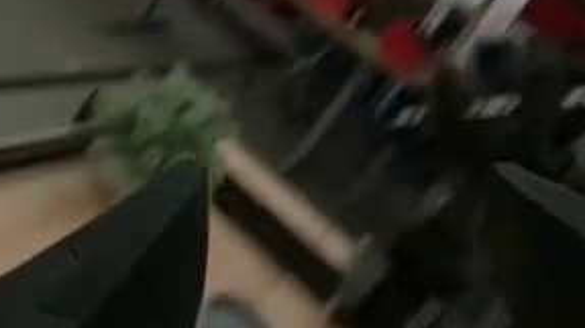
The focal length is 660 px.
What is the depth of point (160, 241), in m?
0.08
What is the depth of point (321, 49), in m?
4.08
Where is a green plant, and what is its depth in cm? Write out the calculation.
Location: (164, 121)
Opposite edges: (94, 123), (235, 127)
Apparent size = sqrt((235 - 94)^2 + (127 - 123)^2) = 141 px
Real size: about 14.4 cm
Distance = focal length * real size / apparent size = 660 * 14.4 / 141 = 67.4 cm
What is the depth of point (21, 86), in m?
2.62
